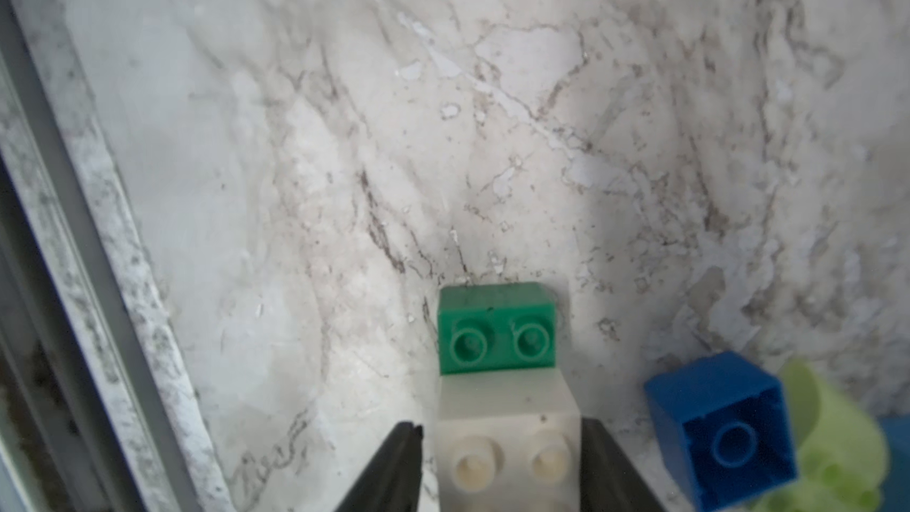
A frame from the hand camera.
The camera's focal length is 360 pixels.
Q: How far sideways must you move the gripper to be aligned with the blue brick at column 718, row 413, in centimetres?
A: For the blue brick at column 718, row 413: 6.7 centimetres to the right.
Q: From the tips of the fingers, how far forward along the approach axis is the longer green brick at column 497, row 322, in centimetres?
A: Close to 1.3 centimetres.
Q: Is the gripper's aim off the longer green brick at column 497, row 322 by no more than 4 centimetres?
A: Yes
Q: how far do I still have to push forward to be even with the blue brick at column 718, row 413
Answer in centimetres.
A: Approx. 1.1 centimetres.
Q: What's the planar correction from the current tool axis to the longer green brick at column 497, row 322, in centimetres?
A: The sideways and vertical offset from the gripper's axis to the longer green brick at column 497, row 322 is 0.2 centimetres to the right and 2.8 centimetres up.
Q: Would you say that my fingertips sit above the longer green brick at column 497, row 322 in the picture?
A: No.
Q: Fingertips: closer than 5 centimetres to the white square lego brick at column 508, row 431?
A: Yes
